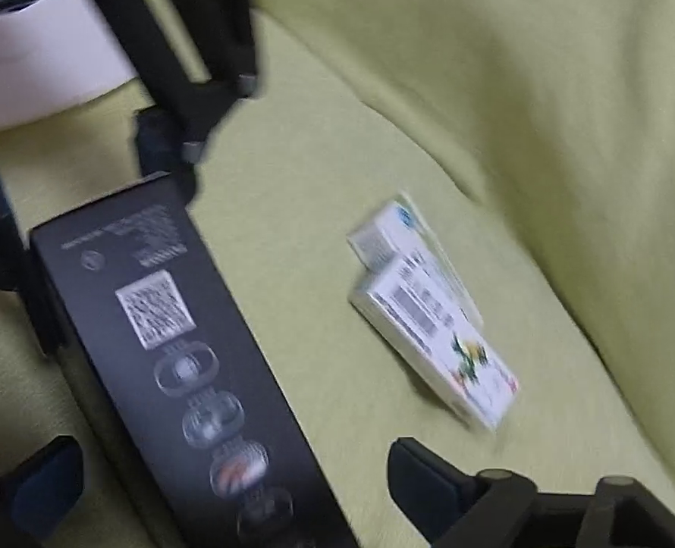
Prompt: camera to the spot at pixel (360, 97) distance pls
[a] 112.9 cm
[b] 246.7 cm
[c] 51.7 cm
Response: c

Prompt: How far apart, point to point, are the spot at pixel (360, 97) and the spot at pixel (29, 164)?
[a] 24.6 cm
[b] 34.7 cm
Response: b

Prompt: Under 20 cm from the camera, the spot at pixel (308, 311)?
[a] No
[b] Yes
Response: a

